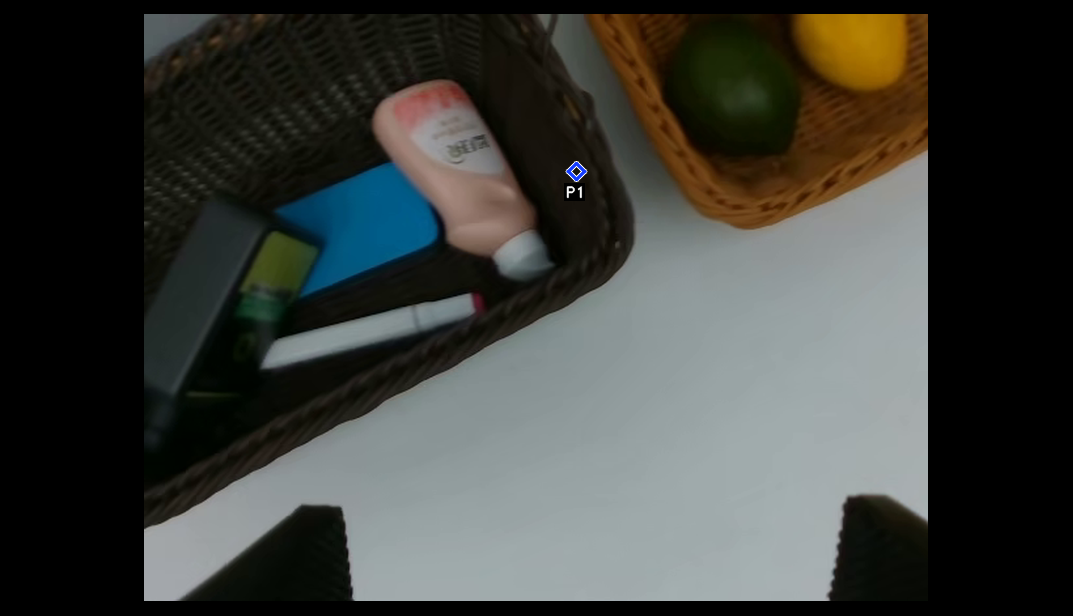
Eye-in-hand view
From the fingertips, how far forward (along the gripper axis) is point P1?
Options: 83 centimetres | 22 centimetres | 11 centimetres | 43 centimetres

22 centimetres

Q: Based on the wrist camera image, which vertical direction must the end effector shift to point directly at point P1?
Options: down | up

up

